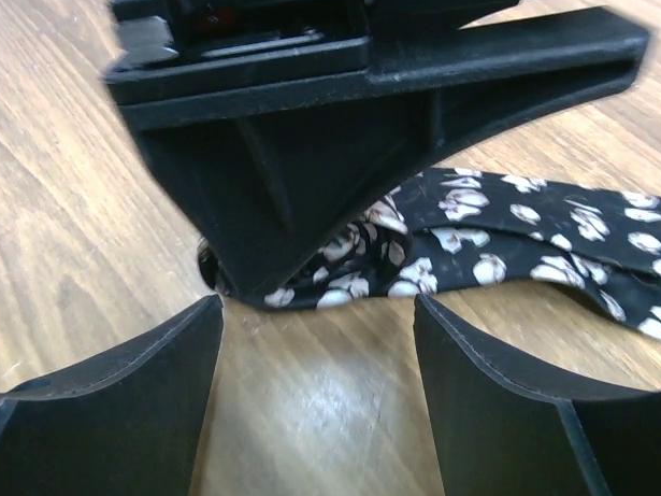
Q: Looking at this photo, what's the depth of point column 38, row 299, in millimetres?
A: Approx. 163 millimetres
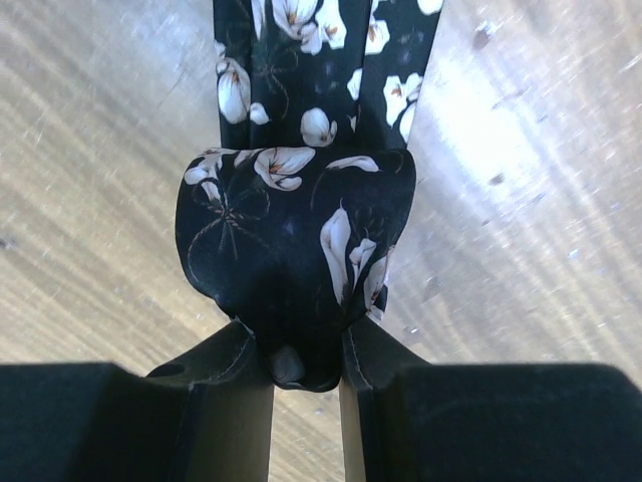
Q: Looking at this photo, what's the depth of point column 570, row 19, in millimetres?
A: Approx. 111 millimetres
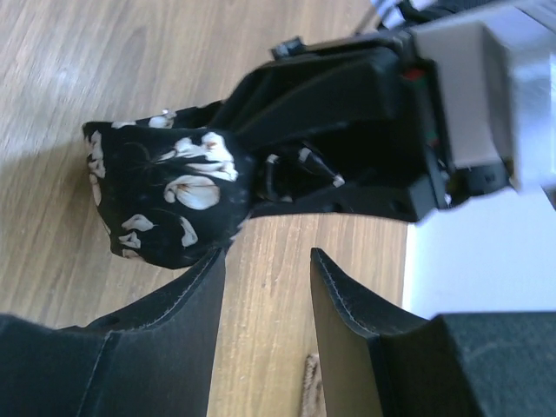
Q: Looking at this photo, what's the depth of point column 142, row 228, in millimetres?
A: Approx. 144 millimetres
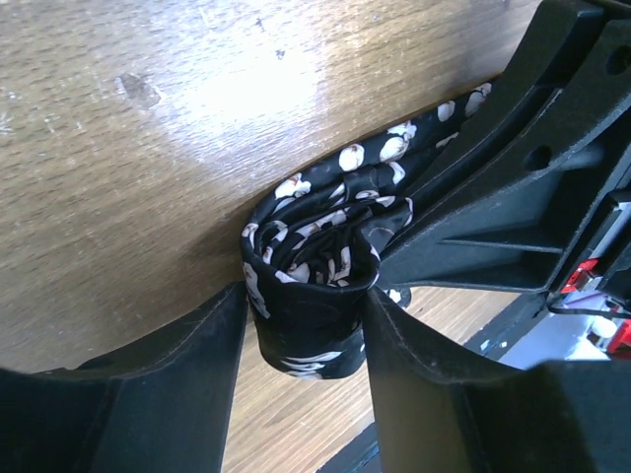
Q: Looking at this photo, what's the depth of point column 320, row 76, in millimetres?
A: Approx. 133 millimetres
